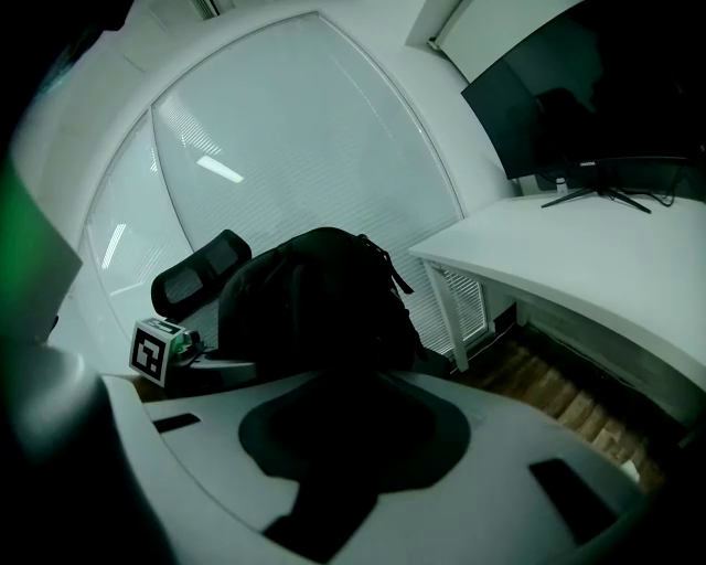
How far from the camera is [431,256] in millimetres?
500

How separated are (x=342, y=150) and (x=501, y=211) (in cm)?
69.1

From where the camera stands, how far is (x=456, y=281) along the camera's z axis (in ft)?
2.652

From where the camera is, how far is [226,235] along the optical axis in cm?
46.1

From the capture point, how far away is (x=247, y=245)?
0.468 meters

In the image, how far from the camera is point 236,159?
53.2 centimetres

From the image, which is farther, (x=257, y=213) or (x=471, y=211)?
(x=471, y=211)

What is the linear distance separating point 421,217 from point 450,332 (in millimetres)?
564

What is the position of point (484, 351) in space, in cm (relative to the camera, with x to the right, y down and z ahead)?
(80.8, 42.6, 84.1)

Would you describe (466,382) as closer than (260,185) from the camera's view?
No

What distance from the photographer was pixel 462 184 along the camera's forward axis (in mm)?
651

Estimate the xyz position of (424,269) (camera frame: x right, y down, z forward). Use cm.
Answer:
(32.4, -6.2, 74.4)

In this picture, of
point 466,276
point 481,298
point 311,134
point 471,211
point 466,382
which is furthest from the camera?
point 481,298

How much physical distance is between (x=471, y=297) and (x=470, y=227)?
493 millimetres

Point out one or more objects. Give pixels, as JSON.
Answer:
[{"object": "bag", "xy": [313, 297]}]

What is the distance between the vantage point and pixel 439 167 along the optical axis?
63.5 cm

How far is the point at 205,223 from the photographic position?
0.581m

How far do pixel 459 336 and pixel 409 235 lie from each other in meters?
0.556
